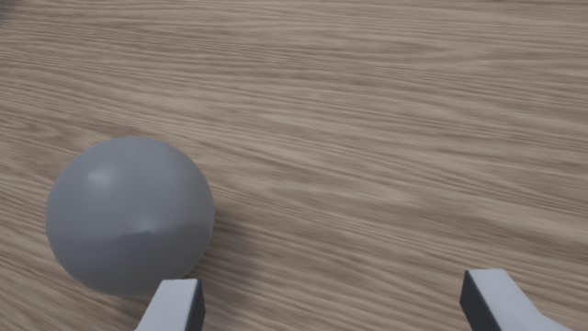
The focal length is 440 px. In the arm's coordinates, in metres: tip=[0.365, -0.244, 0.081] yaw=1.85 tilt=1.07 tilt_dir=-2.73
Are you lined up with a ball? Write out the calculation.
Ball: pixel (130, 216)
Going straight down, the gripper lands: below the picture
Error right in the picture: about -0.069 m
Error up in the picture: about 0.034 m
Picture right, in the arm's axes = (cos(yaw), sin(yaw)) = (cos(1.85), sin(1.85)) = (-0.276, 0.961)
Picture up, in the arm's axes = (-sin(yaw), cos(yaw)) = (-0.961, -0.276)
Move = error right * picture right + error up * picture up = -0.069 * (-0.276, 0.961) + 0.034 * (-0.961, -0.276) = (-0.014, -0.076) m
Target = tip + move = (0.365, -0.244) + (-0.014, -0.076) = (0.351, -0.320) m
Length of the move = sqrt((-0.014)^2 + (-0.076)^2) = 0.077 m
Lined up (within 0.02 m)? 0.077 >= 0.02, so no
